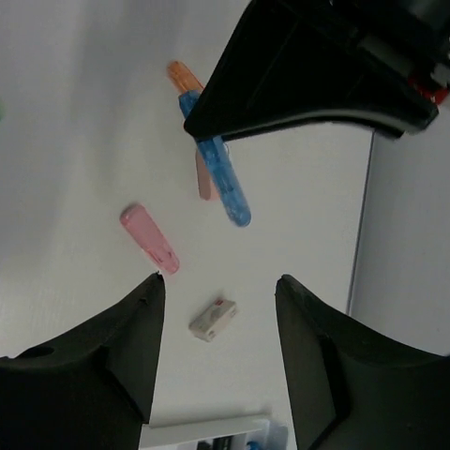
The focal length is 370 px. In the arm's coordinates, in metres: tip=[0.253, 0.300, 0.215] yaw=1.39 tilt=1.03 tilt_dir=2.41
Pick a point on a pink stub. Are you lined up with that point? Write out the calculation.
Pink stub: pixel (138, 222)
Spot straight below the gripper: (50, 248)
Gap right in the image ≈ 0.079 m
Gap up in the image ≈ 0.022 m
Image right, in the arm's axes = (cos(yaw), sin(yaw)) = (cos(1.39), sin(1.39)) = (0.180, 0.984)
Image up, in the arm's axes = (-sin(yaw), cos(yaw)) = (-0.984, 0.180)
Move = gap right × image right + gap up × image up = 0.079 × (0.180, 0.984) + 0.022 × (-0.984, 0.180) = (-0.007, 0.082) m
Target = tip + move = (0.253, 0.300) + (-0.007, 0.082) = (0.246, 0.382) m
Distance to move = √((-0.007)² + 0.082²) = 0.082 m
Lined up (within 0.02 m)? 0.082 ≥ 0.02, so no
